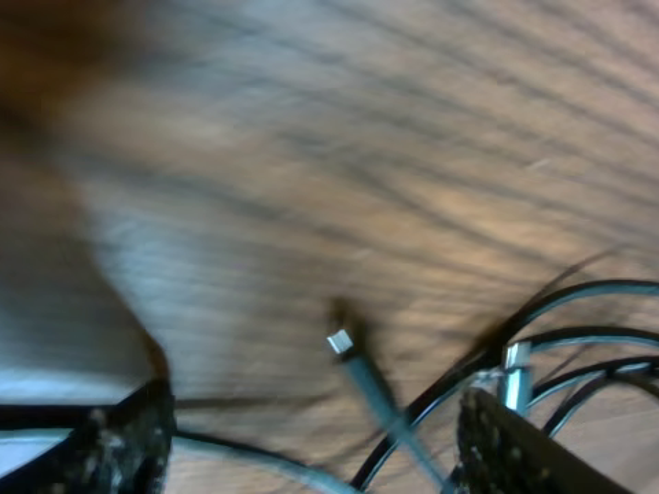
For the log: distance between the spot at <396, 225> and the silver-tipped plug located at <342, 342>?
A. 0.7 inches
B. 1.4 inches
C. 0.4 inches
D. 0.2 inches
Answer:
B
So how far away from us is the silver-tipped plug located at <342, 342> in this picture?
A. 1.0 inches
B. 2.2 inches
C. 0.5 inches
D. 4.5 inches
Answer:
D
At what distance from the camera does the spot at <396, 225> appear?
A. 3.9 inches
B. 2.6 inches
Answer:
A
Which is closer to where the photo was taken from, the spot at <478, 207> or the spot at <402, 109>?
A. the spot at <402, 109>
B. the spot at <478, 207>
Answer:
A
